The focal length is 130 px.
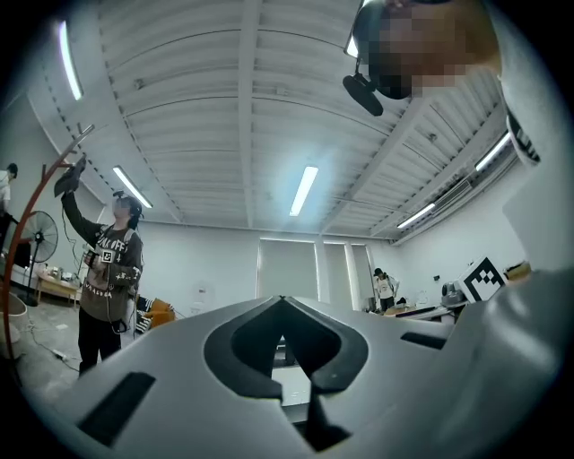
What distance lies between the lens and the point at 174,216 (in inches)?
106.23

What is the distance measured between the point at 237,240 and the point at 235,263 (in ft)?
1.89

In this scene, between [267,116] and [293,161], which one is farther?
[293,161]

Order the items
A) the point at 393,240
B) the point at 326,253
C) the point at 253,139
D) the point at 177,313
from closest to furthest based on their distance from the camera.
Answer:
the point at 253,139 < the point at 177,313 < the point at 326,253 < the point at 393,240

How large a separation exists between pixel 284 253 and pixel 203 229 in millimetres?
2235

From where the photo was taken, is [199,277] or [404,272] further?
[404,272]

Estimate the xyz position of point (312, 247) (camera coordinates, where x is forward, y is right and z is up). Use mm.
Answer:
(3706, 782, -534)

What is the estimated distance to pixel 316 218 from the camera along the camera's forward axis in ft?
10.94

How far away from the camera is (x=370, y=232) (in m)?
3.85

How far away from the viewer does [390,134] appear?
1329 millimetres

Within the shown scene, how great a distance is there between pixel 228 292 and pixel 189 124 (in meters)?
3.14

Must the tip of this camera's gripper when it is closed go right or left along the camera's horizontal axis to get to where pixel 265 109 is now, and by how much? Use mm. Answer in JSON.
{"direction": "left", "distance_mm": 227}

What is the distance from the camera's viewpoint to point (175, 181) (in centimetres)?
202.5

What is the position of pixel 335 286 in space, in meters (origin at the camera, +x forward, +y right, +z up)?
(3.321, 1.370, -1.545)

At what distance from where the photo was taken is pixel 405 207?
103.18 inches

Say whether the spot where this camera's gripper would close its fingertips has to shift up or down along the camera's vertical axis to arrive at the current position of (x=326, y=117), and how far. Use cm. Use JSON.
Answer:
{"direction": "up", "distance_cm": 135.9}

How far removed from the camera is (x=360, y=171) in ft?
6.54

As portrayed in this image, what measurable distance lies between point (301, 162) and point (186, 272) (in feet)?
11.01

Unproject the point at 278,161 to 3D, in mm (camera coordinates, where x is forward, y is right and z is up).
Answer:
(1876, -91, 997)

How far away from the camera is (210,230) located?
10.689ft

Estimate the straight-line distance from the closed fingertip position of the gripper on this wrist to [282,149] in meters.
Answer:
1.95

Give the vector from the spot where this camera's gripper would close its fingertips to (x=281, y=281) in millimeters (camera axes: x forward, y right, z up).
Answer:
(3054, -92, -1224)

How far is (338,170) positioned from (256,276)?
9.177 feet

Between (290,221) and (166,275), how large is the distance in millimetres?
3368

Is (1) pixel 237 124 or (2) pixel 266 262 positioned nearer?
(1) pixel 237 124

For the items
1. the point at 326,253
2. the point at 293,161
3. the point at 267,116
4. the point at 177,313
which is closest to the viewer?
the point at 267,116

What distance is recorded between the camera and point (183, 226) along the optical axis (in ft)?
10.28
